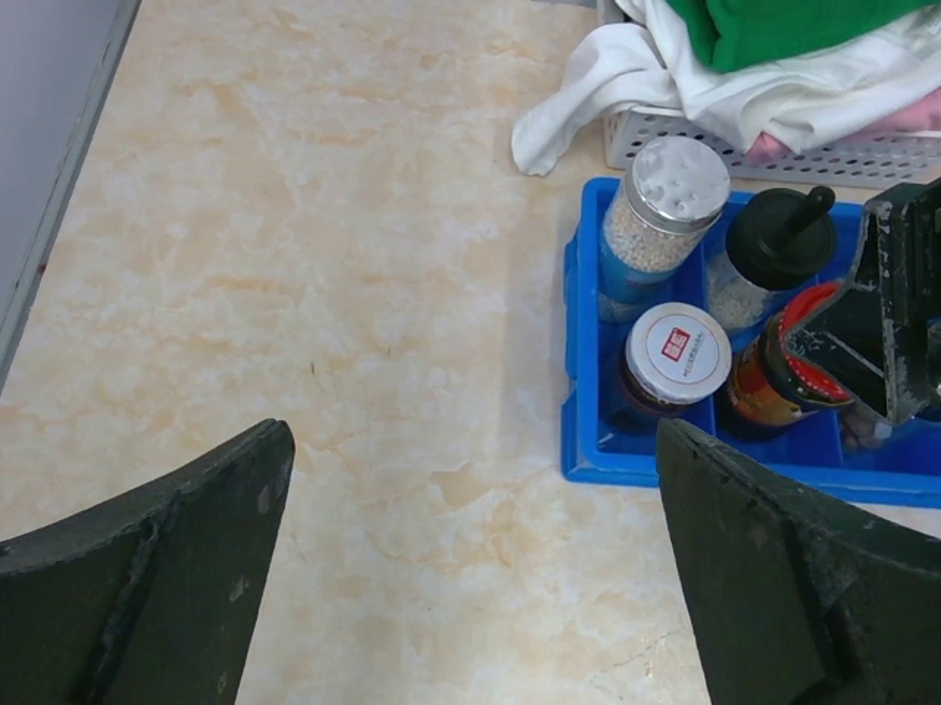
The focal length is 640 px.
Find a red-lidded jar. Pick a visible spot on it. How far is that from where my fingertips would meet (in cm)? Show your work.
Where the fingertips would meet: pixel (472, 435), depth ~ 14.9 cm
Red-lidded jar: pixel (780, 388), depth ~ 37.1 cm
Forward = object depth - fingertip depth = 37.1 - 14.9 = 22.2 cm
Right of the fingertips ~ 18.1 cm
Down from the fingertips ~ 0.2 cm
Total distance = sqrt(forward**2 + right**2 + down**2) = sqrt(22.2**2 + 18.1**2 + 0.2**2) = 28.6 cm
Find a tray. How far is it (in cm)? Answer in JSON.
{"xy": [593, 454], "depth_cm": 36.9}
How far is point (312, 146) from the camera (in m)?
0.524
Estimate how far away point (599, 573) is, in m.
0.428
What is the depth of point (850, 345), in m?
0.290
